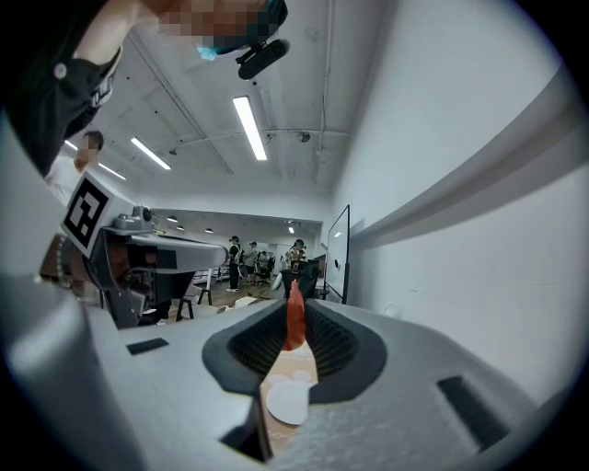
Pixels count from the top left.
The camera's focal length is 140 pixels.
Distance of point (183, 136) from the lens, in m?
Around 2.537 m.

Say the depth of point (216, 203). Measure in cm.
Around 371.9 cm.

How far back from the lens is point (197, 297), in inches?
It's roughly 57.5 in from the lens.

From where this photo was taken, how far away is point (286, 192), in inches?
It's roughly 140.8 in from the lens.

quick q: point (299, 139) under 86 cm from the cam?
no

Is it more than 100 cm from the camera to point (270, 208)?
yes

